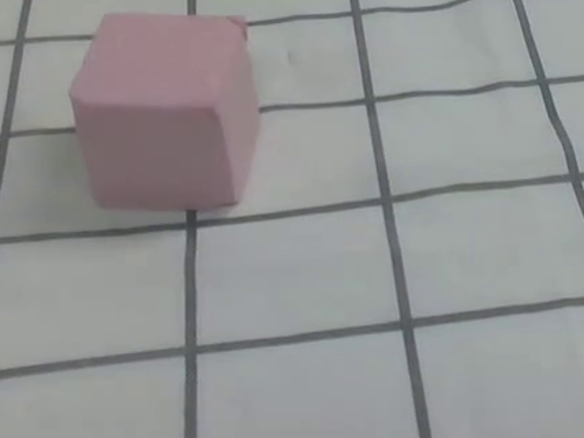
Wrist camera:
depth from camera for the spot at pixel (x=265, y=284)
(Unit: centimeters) 29.0 cm
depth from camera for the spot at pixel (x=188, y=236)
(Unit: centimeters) 30.5 cm
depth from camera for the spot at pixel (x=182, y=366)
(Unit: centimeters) 27.7 cm
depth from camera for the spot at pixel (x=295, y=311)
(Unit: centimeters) 28.4 cm
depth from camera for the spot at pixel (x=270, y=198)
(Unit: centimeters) 31.1 cm
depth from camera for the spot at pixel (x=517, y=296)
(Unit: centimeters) 27.8 cm
